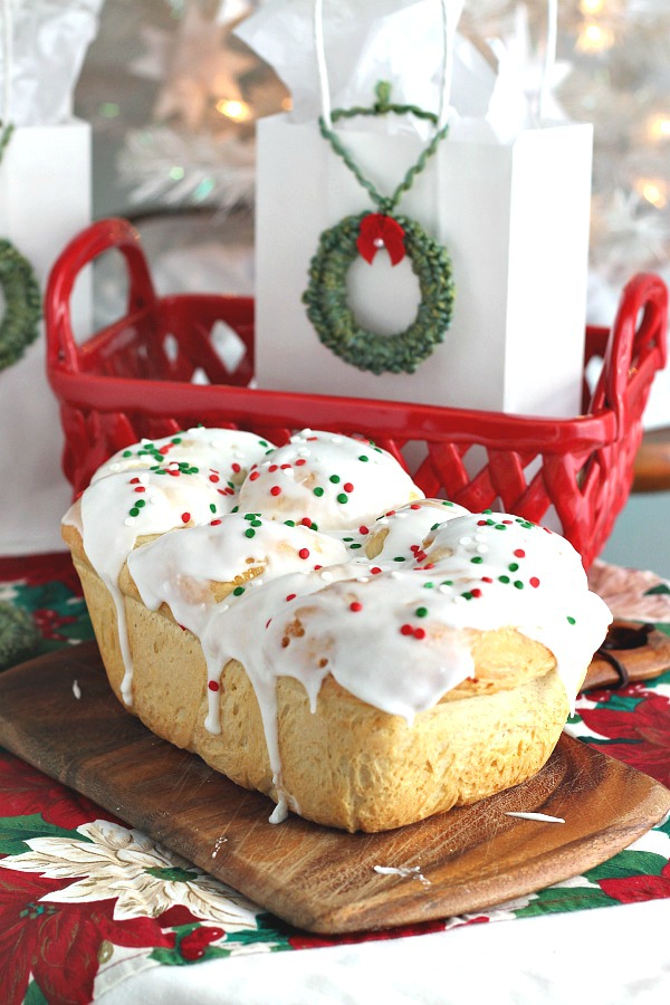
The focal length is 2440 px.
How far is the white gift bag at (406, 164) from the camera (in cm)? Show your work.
Edges: (416, 0), (416, 403)
Actual size ≈ 21.0 cm
Apparent size = 403 - 0 = 403 px
Depth = focal length · actual size / apparent size = 2440 · 21.0 / 403 = 127.1 cm
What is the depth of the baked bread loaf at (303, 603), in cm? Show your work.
Edges: (89, 613), (609, 613)
Actual size ≈ 23.5 cm
Apparent size = 609 - 89 = 520 px
Depth = focal length · actual size / apparent size = 2440 · 23.5 / 520 = 110.3 cm
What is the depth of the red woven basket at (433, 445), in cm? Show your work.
Edges: (46, 355), (641, 422)
Actual size ≈ 30.6 cm
Apparent size = √((641 - 46)² + (422 - 355)²) = 599 px
Depth = focal length · actual size / apparent size = 2440 · 30.6 / 599 = 124.6 cm
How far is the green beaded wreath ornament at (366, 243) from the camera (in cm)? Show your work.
Edges: (388, 84), (363, 371)
Actual size ≈ 15.0 cm
Apparent size = √((388 - 363)² + (371 - 84)²) = 288 px
Depth = focal length · actual size / apparent size = 2440 · 15.0 / 288 = 127.1 cm
